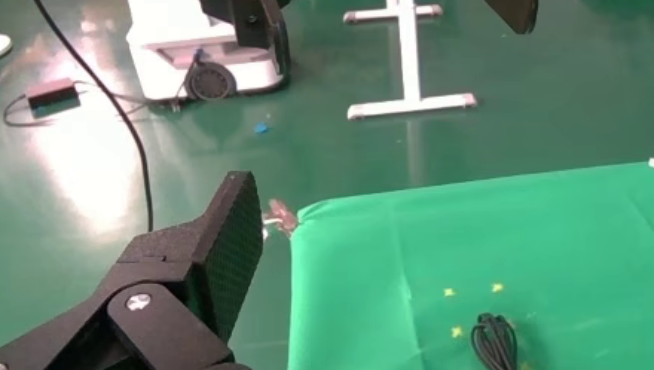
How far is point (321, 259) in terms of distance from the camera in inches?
34.40

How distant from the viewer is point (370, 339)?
2.460 ft

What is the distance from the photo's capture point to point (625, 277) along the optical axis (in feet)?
2.518

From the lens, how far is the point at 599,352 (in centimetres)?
68.5

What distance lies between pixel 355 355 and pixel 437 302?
0.395 ft

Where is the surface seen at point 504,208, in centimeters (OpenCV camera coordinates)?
(25.5, 3.4, 90.6)

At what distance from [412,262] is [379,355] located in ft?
0.511

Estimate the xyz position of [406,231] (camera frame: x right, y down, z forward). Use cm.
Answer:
(11.1, 6.3, 89.4)

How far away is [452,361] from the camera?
2.310 ft

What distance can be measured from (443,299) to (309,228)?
23.7cm

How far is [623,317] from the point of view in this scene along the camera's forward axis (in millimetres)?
717

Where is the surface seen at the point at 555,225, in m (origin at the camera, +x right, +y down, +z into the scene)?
(0.314, 0.056, 0.864)

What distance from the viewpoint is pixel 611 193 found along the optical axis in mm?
905

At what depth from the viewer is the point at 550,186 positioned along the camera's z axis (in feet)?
3.067

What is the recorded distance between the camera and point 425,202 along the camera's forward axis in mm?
942
